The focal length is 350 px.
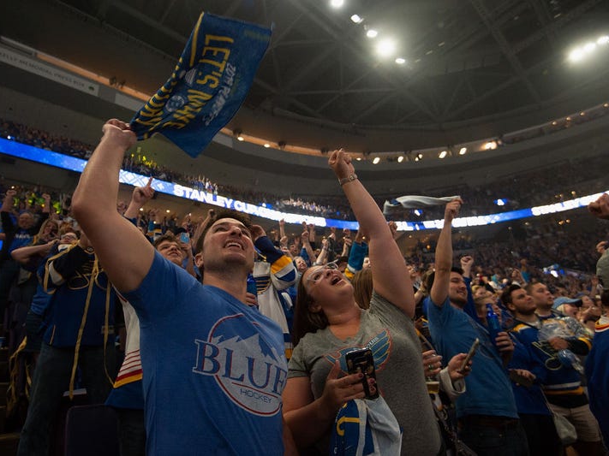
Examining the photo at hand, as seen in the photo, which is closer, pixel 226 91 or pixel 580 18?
pixel 226 91

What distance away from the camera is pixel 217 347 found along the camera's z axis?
1035mm

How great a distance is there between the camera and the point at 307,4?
1323cm

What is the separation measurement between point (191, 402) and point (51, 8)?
53.9 feet

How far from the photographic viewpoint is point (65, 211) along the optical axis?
4863mm

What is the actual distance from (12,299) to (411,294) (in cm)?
449

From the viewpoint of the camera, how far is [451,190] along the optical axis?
2386 cm

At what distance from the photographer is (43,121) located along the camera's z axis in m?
14.1

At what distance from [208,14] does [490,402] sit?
103 inches

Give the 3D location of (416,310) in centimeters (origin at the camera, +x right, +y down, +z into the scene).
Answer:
(121, 89, 381)

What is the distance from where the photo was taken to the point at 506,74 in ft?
60.8

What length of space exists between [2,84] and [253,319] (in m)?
16.7

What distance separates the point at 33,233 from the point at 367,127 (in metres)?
20.4

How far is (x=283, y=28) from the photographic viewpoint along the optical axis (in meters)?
14.4

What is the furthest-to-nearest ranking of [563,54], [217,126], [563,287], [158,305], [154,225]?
[563,54], [563,287], [154,225], [217,126], [158,305]

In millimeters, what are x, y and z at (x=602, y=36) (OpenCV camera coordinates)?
(13205, -8513, 15903)

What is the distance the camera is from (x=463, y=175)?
23708 mm

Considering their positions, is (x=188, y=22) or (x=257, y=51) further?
(x=188, y=22)

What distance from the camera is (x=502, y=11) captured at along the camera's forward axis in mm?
14115

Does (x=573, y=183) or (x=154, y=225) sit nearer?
(x=154, y=225)

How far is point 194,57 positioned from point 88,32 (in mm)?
15344

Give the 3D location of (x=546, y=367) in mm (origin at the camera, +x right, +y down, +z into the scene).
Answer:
(1859, 1077, 2750)

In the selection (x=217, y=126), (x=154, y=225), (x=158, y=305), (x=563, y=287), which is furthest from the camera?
(x=563, y=287)
